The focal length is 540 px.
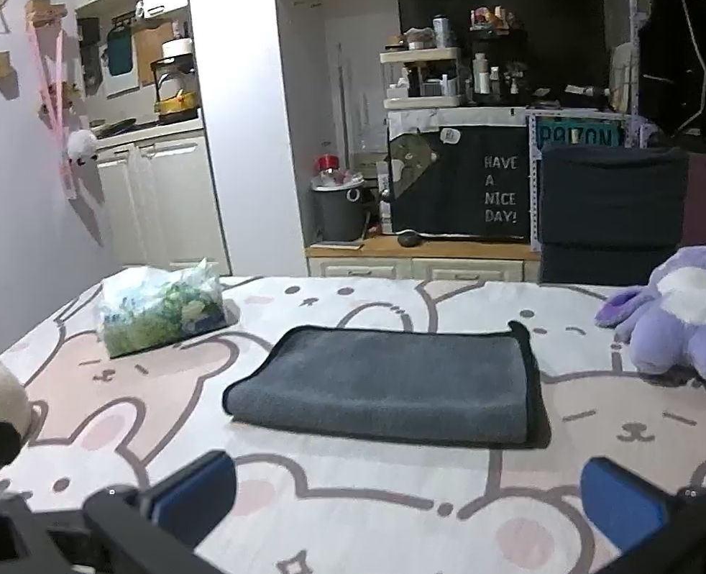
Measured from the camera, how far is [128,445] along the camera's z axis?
1.648ft

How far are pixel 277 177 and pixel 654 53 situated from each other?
1.679 m

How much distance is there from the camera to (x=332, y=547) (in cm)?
36.4

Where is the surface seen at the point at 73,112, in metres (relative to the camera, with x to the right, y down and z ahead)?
(-0.725, -0.458, 1.195)

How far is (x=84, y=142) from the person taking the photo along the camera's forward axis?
120.8 centimetres

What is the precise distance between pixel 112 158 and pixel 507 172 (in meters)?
2.029

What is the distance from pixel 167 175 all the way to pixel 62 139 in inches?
57.14

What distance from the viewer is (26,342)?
770 mm

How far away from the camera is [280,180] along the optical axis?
2407 millimetres

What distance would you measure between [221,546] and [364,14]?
2.553 meters

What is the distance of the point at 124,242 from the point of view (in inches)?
113.59

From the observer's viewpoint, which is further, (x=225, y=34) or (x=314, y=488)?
(x=225, y=34)

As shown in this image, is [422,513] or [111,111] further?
[111,111]

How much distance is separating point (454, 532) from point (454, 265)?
78.16 inches

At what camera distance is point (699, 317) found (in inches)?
18.43

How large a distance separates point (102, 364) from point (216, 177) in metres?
1.963

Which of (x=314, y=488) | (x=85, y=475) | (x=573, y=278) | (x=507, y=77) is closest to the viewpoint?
(x=314, y=488)

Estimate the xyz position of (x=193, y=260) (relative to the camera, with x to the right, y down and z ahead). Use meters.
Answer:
(-0.854, -0.149, 2.786)

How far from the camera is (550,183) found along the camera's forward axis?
47.96 inches

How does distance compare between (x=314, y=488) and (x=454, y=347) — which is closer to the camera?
(x=314, y=488)

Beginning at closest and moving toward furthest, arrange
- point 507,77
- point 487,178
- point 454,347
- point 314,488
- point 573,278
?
point 314,488, point 454,347, point 573,278, point 507,77, point 487,178

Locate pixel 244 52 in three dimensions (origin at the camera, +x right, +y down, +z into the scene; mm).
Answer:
(-496, -1044, 2190)

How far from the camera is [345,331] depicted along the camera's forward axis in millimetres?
654
